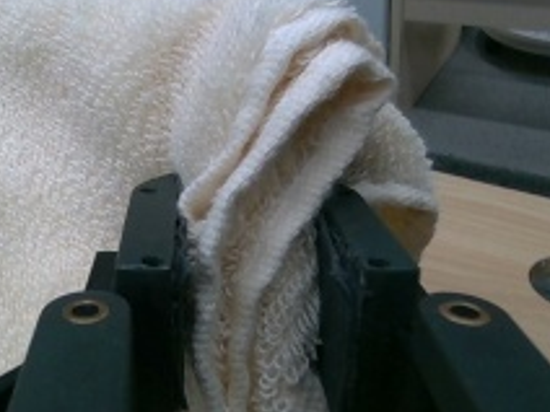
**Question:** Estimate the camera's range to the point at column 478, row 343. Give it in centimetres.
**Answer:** 6.8 centimetres

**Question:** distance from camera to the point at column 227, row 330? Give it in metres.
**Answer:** 0.081 metres

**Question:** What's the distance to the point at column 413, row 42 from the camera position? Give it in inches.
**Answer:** 62.7 inches

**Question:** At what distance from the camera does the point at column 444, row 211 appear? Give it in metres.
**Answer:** 0.476 metres

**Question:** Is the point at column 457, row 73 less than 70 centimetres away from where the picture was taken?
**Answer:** no

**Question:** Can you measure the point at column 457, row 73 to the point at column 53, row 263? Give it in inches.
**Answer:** 75.5 inches

